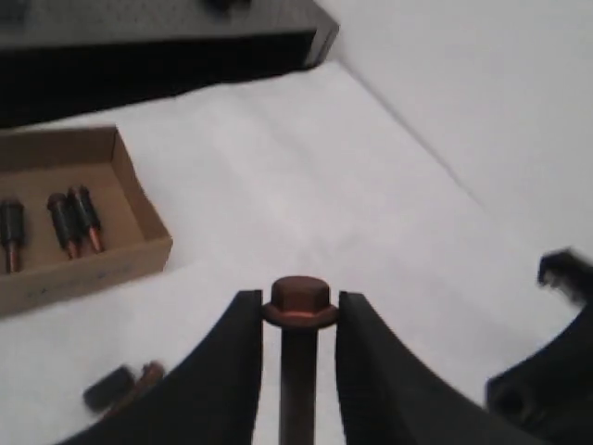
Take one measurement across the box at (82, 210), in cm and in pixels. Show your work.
Actual size ≈ 15.8 cm
Edge pixels: (78, 129), (87, 293)
Apparent size = √((87 − 78)² + (293 − 129)²) = 164 px
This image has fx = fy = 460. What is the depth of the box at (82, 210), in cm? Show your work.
Distance = focal length × actual size ÷ apparent size = 460 × 15.8 ÷ 164 = 44.3 cm
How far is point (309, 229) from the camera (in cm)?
54.7
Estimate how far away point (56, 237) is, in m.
0.411
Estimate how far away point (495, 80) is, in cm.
65.8
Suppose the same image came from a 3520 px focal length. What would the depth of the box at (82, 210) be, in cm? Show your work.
Distance = focal length × actual size ÷ apparent size = 3520 × 15.8 ÷ 164 = 339.1 cm
